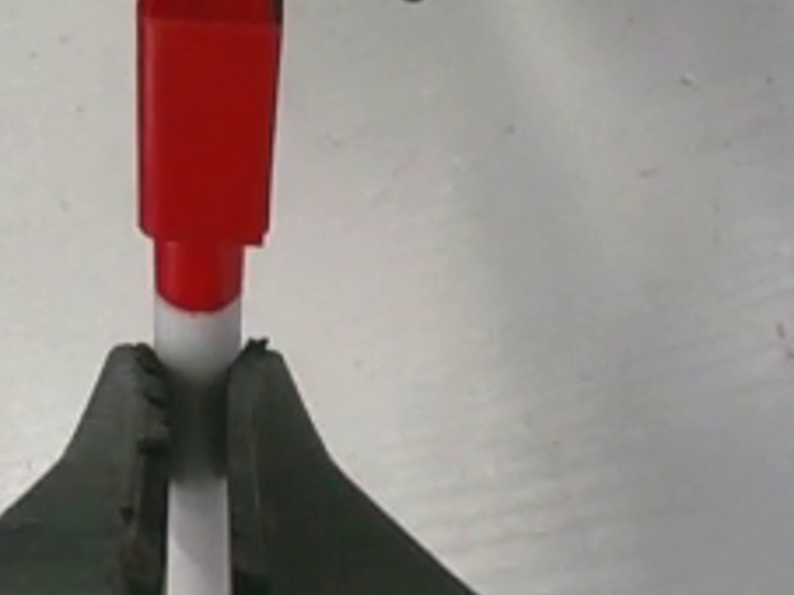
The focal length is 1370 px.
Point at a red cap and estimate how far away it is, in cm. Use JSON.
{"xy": [208, 5], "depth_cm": 11.4}
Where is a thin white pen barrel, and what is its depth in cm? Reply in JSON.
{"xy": [194, 344], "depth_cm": 13.2}
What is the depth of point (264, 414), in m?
0.121
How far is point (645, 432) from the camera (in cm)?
23.7
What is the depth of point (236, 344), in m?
0.136
